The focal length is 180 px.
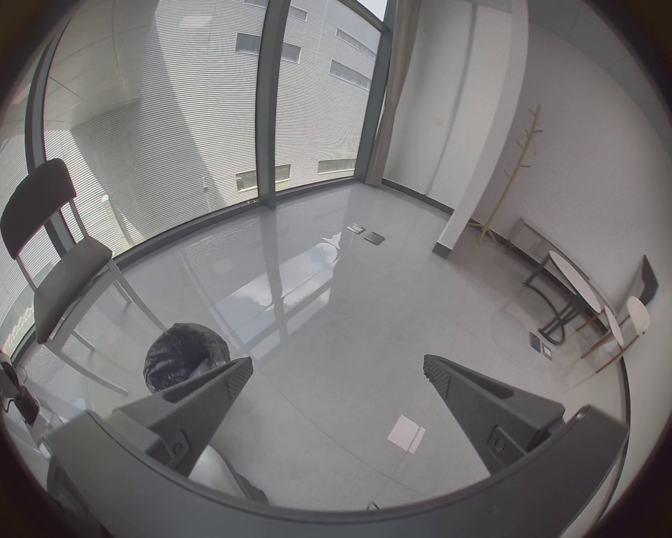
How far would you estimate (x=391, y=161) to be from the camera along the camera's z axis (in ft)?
7.278

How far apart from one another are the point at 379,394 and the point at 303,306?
0.492m

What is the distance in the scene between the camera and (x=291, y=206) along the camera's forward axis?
5.041ft

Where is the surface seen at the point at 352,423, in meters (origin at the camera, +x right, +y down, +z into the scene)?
(0.061, 0.521, 0.500)

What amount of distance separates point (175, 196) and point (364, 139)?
2.176 meters

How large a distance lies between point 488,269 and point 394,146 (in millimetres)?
1899

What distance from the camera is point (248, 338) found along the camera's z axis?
2.209ft

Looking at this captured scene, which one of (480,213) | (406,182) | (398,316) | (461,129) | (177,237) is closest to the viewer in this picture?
(398,316)

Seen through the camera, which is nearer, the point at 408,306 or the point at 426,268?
the point at 408,306

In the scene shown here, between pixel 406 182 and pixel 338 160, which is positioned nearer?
pixel 338 160

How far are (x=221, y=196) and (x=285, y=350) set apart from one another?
124.1cm

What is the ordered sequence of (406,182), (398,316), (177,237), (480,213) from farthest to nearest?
(406,182) > (480,213) > (177,237) > (398,316)

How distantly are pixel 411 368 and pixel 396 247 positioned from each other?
87.4 centimetres

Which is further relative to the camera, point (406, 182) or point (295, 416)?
point (406, 182)

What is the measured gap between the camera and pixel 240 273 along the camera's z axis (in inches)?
35.82

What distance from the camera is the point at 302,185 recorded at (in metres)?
1.777

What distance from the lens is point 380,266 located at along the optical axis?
112.0 centimetres

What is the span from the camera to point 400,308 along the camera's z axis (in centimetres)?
89.6

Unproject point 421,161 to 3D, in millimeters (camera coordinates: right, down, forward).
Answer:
(1121, -1399, 2004)

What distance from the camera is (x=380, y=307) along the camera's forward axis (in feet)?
2.915

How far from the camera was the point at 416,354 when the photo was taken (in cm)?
71.9

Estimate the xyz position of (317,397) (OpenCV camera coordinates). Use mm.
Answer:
(-59, 446, 554)

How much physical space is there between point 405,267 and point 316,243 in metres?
0.604
